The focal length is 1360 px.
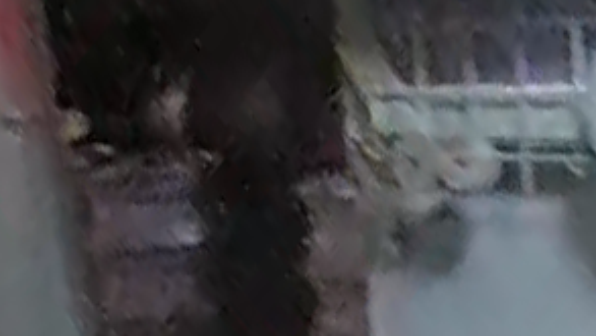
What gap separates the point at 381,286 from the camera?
1248 mm

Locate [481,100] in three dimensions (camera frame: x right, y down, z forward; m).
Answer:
(0.153, -0.056, 1.131)

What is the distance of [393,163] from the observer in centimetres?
118.8

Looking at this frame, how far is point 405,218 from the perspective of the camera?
3.995 ft

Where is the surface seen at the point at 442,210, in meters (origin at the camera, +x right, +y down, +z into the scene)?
(0.129, 0.038, 1.208)

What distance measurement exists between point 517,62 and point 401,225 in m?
0.188

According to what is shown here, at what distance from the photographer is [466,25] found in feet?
3.697

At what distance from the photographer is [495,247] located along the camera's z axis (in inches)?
45.56

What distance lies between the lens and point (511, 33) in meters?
1.117

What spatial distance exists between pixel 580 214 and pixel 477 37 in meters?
0.170

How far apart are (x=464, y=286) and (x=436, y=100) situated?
0.166 metres

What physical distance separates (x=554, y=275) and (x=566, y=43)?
0.195 m

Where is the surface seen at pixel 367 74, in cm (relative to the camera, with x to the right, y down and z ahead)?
(6.0, -8.1, 118.0)

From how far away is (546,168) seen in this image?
110.2 centimetres

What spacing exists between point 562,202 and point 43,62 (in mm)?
1022

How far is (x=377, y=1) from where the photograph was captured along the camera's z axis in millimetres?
1132

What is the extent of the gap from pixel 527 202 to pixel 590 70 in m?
0.128

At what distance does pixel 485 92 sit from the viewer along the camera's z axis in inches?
44.62
